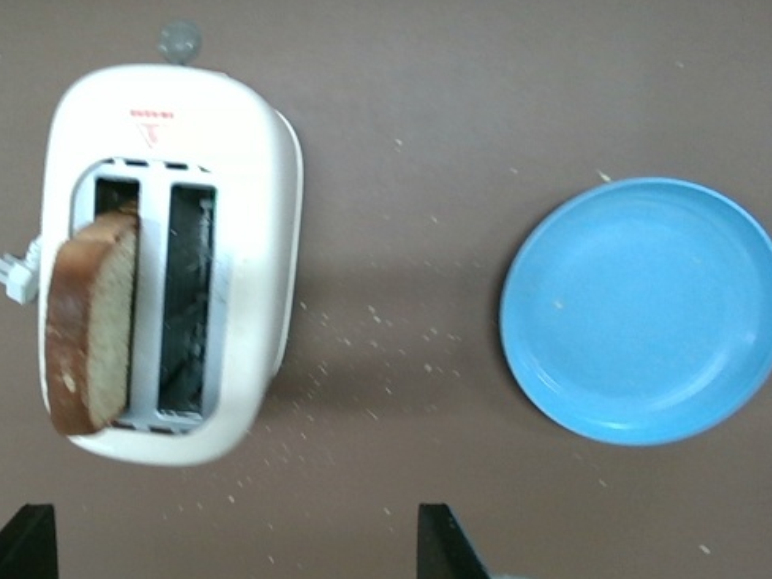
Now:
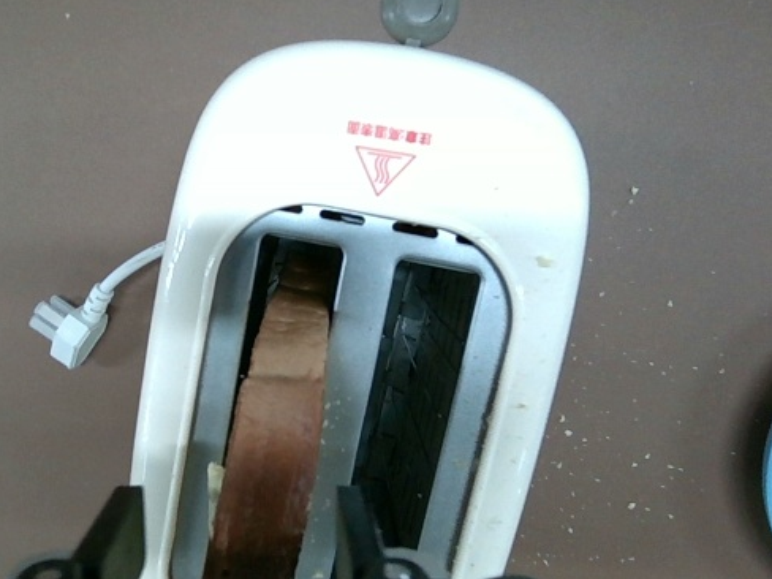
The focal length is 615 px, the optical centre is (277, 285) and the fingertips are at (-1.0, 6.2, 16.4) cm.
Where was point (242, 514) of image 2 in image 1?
[58, 290]
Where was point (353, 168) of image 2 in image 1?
[136, 134]
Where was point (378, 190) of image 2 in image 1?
[151, 145]
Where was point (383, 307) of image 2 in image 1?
[167, 213]
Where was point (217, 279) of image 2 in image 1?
[71, 206]
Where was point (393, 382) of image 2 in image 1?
[188, 264]
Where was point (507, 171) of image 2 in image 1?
[218, 128]
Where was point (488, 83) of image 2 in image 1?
[206, 79]
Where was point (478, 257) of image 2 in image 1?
[212, 178]
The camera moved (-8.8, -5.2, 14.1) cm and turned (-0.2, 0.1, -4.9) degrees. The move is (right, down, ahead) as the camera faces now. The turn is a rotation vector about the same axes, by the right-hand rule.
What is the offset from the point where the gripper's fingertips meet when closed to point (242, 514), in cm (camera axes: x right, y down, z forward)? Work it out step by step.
Match in image 1: (58, 290)
Lens distortion: small
Without the rotation = (58, 290) rotated by (0.2, -0.1, 4.9) degrees = (57, 269)
Disparity in y = 269 - 514 = -245 px
Pixels from centre = 269 - 285 = -16 px
Depth = (focal length * move down - pixels from centre * move ahead) / disparity = (615 * (-5.2) - (-16) * 14.1) / (-245) = (-3198 - (-225.6)) / (-245) = -2972.4 / (-245) = 12.1 cm
Right of the camera = (x - centre x) * depth / focal length = (242 - 277) * 12.1 / 615 = -0.7 cm
Down from the camera = (y - centre y) * depth / focal length = (514 - 285) * 12.1 / 615 = 4.5 cm
From the fingertips = (right, down, depth) - fingertips = (-0.7, 4.5, 12.1) - (-1.0, 6.2, 16.4) = (0.3, -1.7, -4.3) cm
Between the fingers? no
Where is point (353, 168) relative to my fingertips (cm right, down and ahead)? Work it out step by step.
Match in image 1: (136, 134)
Lens distortion: small
Without the rotation = (136, 134) rotated by (0.2, -0.1, 4.9) degrees = (148, 120)
Disparity in x = 148 - 353 = -205 px
Pixels from centre = 148 - 277 = -129 px
Depth = (focal length * move right - pixels from centre * move ahead) / disparity = (615 * (-8.8) - (-129) * 14.1) / (-205) = (-5412 - (-1818.9)) / (-205) = -3593.1 / (-205) = 17.5 cm
Right of the camera = (x - centre x) * depth / focal length = (353 - 277) * 17.5 / 615 = 2.2 cm
Down from the camera = (y - centre y) * depth / focal length = (168 - 285) * 17.5 / 615 = -3.3 cm
From the fingertips = (right, down, depth) - fingertips = (2.2, -3.3, 17.5) - (-1.0, 6.2, 16.4) = (3.2, -9.5, 1.1) cm
Between the fingers? no
